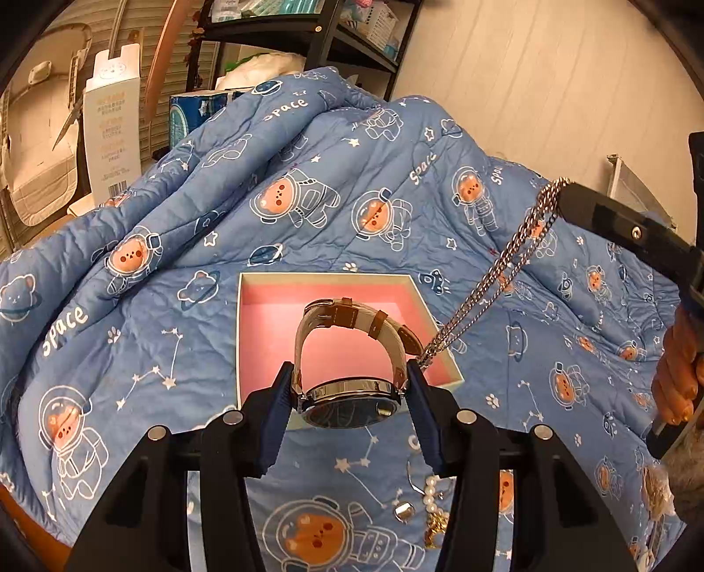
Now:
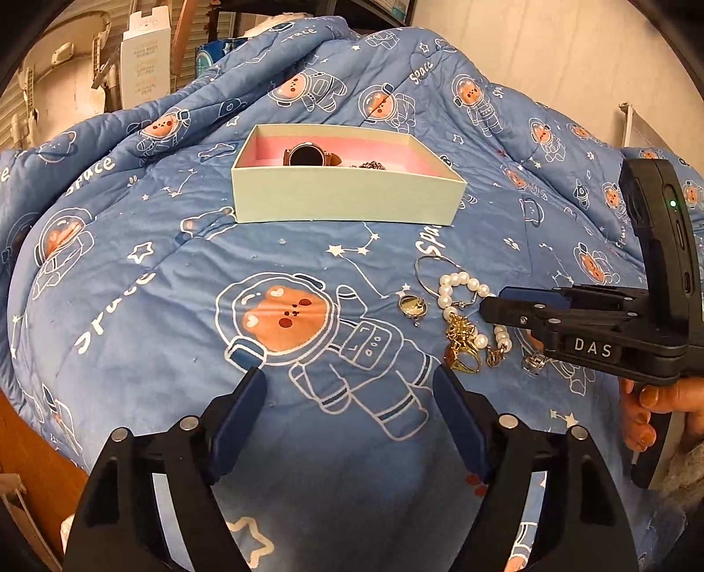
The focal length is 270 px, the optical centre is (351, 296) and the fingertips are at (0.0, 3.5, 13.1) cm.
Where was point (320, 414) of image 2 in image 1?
out of view
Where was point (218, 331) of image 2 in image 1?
[270, 553]
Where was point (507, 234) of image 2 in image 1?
[490, 387]
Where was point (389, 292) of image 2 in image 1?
[387, 500]
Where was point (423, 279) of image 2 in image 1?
[413, 479]
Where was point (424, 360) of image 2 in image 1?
[411, 550]
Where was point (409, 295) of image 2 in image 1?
[402, 501]
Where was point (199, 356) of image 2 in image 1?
out of view
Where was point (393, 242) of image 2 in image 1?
[389, 442]
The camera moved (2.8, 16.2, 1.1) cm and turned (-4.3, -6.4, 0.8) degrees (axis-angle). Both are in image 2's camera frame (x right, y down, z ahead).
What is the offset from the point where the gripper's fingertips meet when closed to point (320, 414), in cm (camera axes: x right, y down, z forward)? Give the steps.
Same point in image 1: out of view, so can't triangulate
Depth ≈ 11.1 cm
Right of the camera ≈ -1.3 cm
Down from the camera ≈ 5.2 cm
Offset = (right, down, depth) - fingertips = (-1.3, 5.2, 11.1) - (0.0, 3.5, 13.1) = (-1.3, 1.7, -2.0) cm
If I closed now, would that point be between the fingertips? maybe
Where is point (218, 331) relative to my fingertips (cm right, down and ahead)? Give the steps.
Same point in image 1: (270, 553)
Lens distortion: too large to triangulate
Depth ≈ 12.9 cm
Right of the camera ≈ -7.0 cm
Down from the camera ≈ 1.8 cm
Offset = (right, down, depth) - fingertips = (-7.0, 1.8, 12.9) - (0.0, 3.5, 13.1) = (-7.0, -1.7, -0.2) cm
If I closed now, would that point be between the fingertips? no
